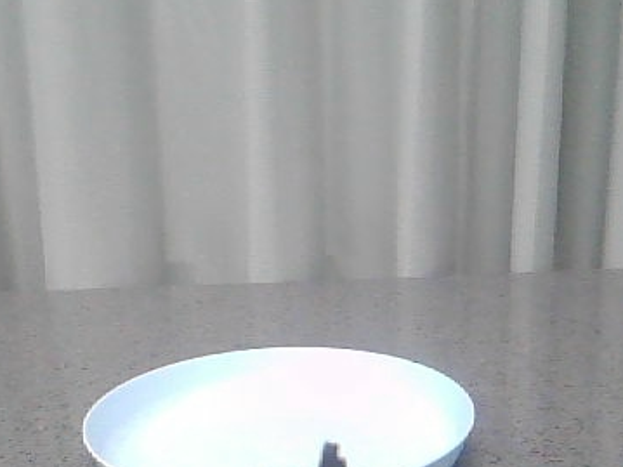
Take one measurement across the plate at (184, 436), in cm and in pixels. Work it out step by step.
Real size ≈ 17.6 cm
Edge pixels: (93, 456), (473, 408)
Apparent size = √((473 - 93)² + (456 - 408)²) = 383 px
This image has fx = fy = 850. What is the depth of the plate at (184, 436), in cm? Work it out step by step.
Depth = focal length · real size / apparent size = 850 · 17.6 / 383 = 39.1 cm
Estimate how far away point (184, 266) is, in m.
0.76
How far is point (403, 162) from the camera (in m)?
0.73
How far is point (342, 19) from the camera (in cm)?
71.1
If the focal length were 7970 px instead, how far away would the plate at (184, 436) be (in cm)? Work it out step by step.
Depth = focal length · real size / apparent size = 7970 · 17.6 / 383 = 366.2 cm
